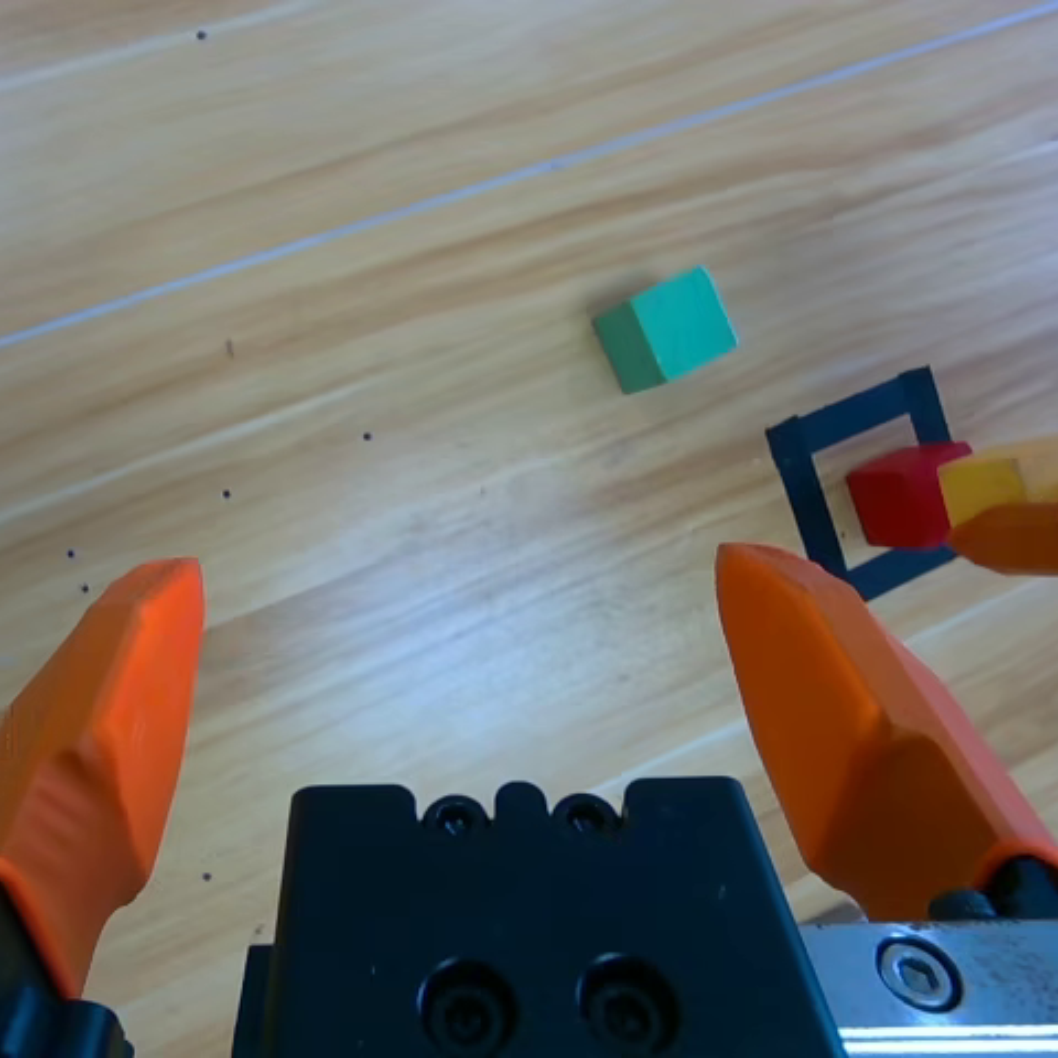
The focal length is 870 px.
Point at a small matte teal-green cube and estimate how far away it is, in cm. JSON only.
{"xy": [671, 329], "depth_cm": 37.4}
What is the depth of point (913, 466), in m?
0.408
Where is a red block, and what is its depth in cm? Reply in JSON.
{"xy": [898, 497], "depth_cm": 41.0}
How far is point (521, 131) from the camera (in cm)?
40.0
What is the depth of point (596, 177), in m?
0.408
